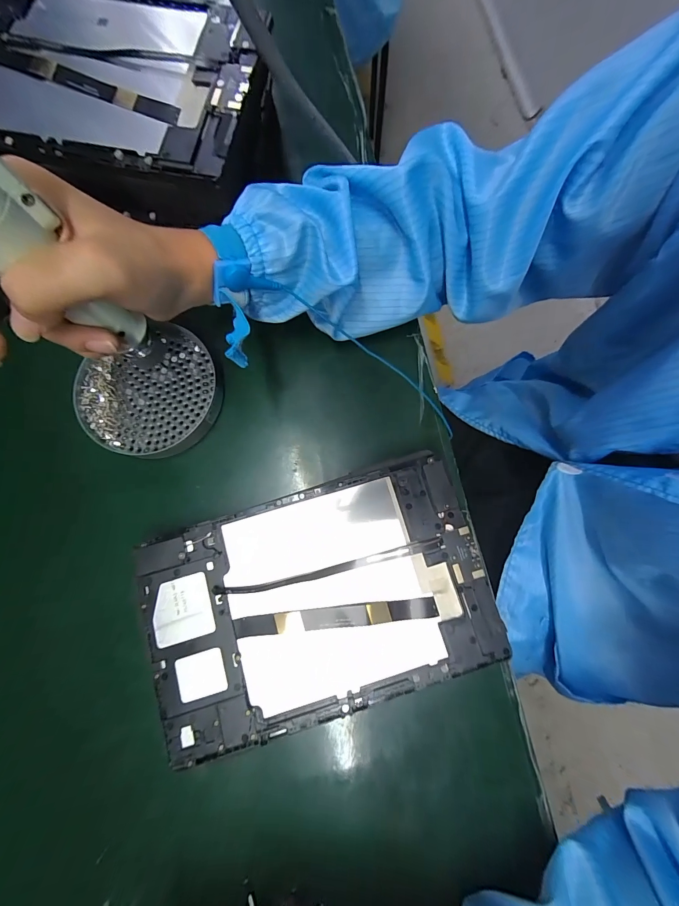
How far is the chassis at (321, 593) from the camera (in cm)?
24.5
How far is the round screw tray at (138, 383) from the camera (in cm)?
28.8
